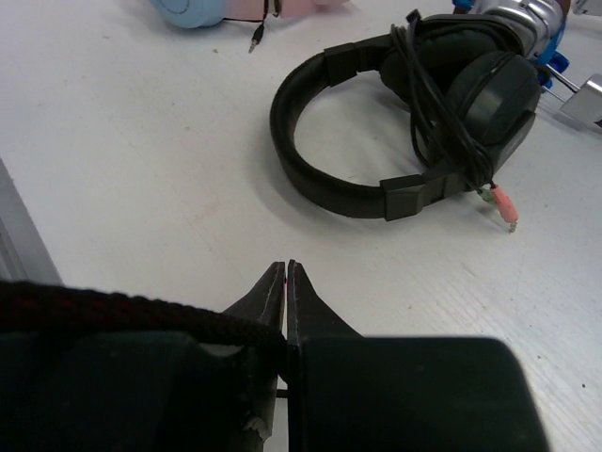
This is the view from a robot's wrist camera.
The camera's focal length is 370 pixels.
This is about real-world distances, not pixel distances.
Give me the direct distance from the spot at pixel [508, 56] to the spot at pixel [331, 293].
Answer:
18.6 centimetres
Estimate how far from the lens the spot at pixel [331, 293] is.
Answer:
23.1 centimetres
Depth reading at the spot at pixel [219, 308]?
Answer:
22.7 centimetres
